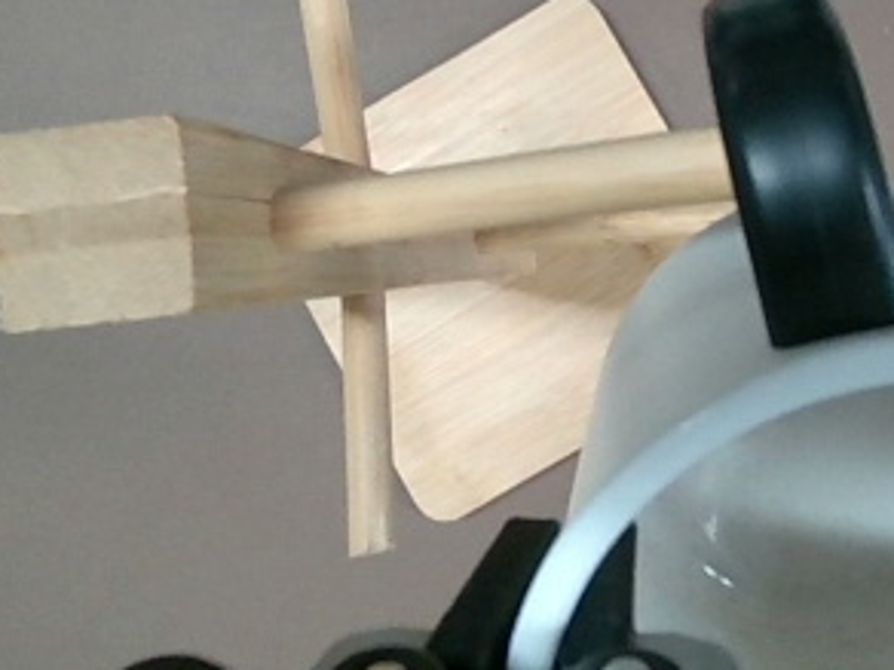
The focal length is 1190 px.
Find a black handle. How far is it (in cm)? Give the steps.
Pixel: (797, 133)
Opposite edges: (734, 177), (877, 143)
Apparent size = √((877 − 734)² + (177 − 143)²) = 147 px
Actual size ≈ 1.5 cm
Distance from the camera = focal length × actual size / apparent size = 1190 × 1.5 / 147 = 12.1 cm
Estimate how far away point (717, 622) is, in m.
0.200
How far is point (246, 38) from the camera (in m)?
0.492
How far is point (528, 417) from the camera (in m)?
0.465
